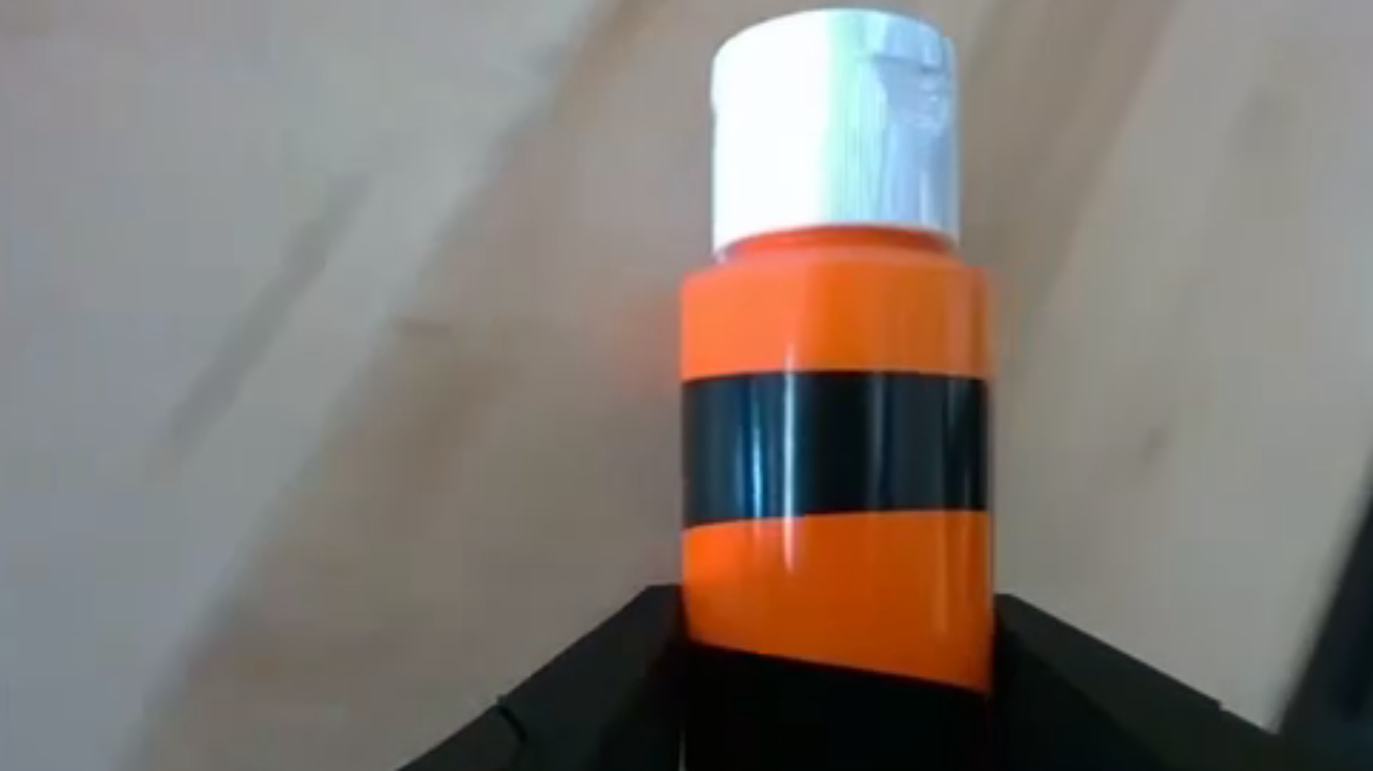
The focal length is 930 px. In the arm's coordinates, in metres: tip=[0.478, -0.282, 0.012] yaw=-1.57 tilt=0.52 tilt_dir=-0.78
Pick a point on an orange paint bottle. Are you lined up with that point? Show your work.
Orange paint bottle: at (837, 375)
Going straight down, the gripper lands at: (829, 629)
Gap right in the picture ≈ -0.011 m
Gap up in the picture ≈ 0.027 m
Picture right, in the arm's axes = (cos(yaw), sin(yaw)) = (cos(-1.57), sin(-1.57)) = (0.001, -1.000)
Picture up, in the arm's axes = (-sin(yaw), cos(yaw)) = (1.000, 0.001)
Move = gap right * picture right + gap up * picture up = -0.011 * (0.001, -1.000) + 0.027 * (1.000, 0.001) = (0.027, 0.011) m
New position = tip + move = (0.478, -0.282) + (0.027, 0.011) = (0.505, -0.271) m
Distance to move = sqrt(0.027^2 + 0.011^2) = 0.029 m
Lined up (within 0.02 m)? 0.029 >= 0.02, so no
